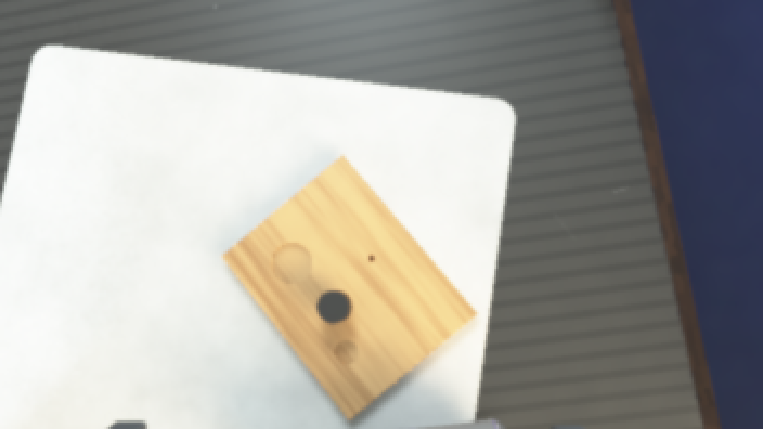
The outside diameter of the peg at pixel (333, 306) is 2 cm.
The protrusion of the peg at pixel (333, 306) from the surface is 2 cm.
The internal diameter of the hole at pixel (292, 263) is 3 cm.
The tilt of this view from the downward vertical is 8 degrees.
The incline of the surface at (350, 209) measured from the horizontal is 0 degrees.
